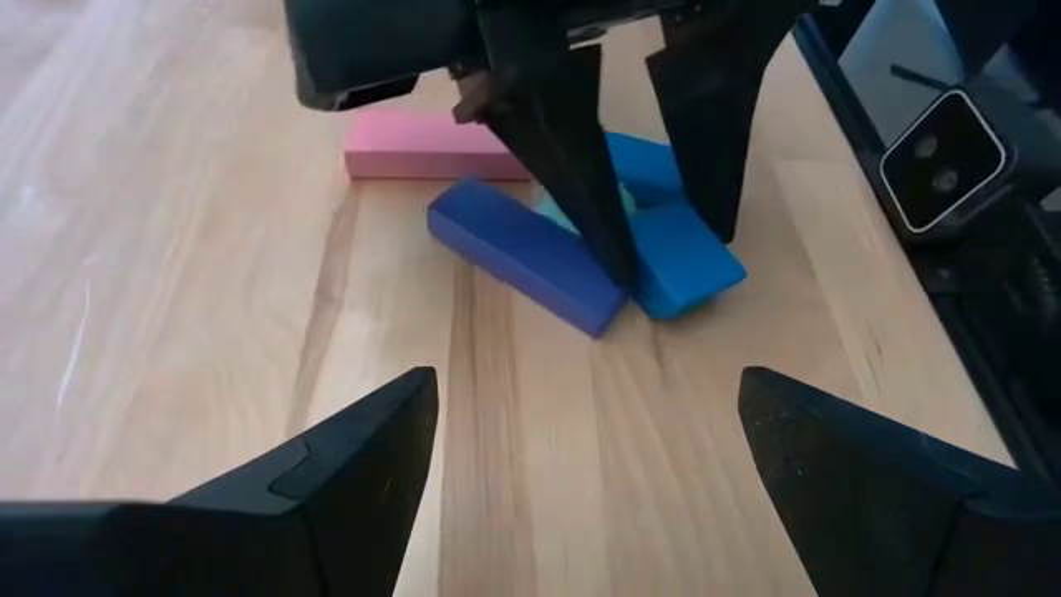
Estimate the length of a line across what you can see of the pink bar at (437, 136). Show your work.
True size ≈ 2.9 cm
Endpoints: (437, 111), (437, 178)
Size in the image = 178 - 111 = 67 px
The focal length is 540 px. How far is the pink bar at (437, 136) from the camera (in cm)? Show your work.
Depth = focal length * true size / size in the image = 540 * 2.9 / 67 = 23.4 cm
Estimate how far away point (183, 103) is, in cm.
23.6
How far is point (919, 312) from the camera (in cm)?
21.3
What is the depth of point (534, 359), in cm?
18.5
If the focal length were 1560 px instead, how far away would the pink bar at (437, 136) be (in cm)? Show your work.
Depth = focal length * true size / size in the image = 1560 * 2.9 / 67 = 67.5 cm
